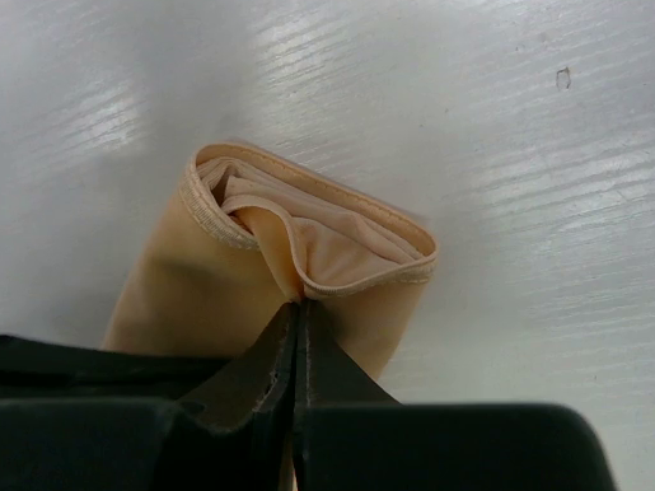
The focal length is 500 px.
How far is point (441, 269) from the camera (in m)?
0.147
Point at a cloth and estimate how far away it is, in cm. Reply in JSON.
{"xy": [256, 233], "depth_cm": 13.3}
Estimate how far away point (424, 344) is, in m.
0.157
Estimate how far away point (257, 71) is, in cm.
13.6
